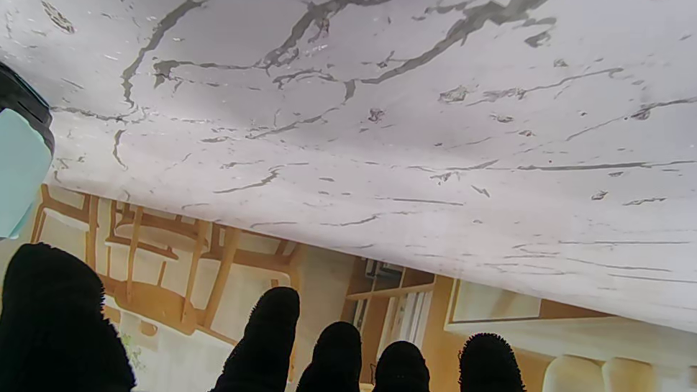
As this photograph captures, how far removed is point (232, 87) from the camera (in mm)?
149

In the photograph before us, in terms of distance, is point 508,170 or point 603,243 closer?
point 508,170

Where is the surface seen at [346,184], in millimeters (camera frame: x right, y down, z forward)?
(-2, -6, 227)

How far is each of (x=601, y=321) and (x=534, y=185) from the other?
1.289 feet

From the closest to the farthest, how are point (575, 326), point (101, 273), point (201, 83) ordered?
point (201, 83) < point (575, 326) < point (101, 273)

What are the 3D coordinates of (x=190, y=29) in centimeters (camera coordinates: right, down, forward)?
(-4.8, -5.0, 12.0)

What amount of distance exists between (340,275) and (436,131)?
1.336 feet

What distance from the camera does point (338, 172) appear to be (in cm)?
21.1

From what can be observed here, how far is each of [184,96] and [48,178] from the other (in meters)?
0.495

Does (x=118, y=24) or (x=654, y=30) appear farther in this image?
(x=118, y=24)

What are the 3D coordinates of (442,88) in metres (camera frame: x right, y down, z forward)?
(0.027, -0.031, 0.120)

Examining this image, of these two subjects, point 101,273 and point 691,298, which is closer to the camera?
point 691,298

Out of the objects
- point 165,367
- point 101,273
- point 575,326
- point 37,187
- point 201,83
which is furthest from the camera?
point 101,273

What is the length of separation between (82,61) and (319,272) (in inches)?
16.37

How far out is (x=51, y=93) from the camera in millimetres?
199

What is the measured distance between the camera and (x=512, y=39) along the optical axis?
3.78 inches

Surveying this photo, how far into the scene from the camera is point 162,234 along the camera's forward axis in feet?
2.045

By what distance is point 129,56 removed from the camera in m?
0.144

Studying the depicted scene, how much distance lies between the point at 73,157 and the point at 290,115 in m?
0.295

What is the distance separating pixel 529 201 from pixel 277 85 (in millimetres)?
124

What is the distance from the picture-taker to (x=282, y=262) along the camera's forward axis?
21.55 inches

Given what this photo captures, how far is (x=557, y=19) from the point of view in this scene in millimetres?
88

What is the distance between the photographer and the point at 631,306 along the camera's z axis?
35.1cm
